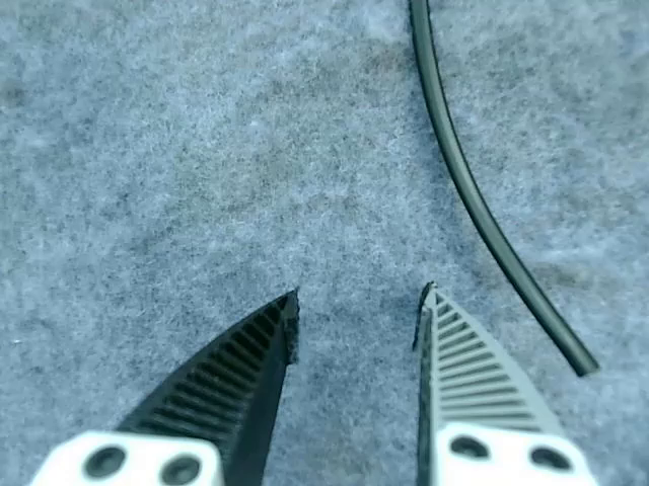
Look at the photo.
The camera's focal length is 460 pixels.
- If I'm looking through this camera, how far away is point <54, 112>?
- 5.6 in
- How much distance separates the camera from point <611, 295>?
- 4.5 in
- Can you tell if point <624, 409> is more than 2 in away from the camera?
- Yes
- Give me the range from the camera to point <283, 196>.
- 5.1 in
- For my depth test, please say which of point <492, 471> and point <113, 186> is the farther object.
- Point <113, 186>
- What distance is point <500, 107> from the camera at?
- 4.7 in
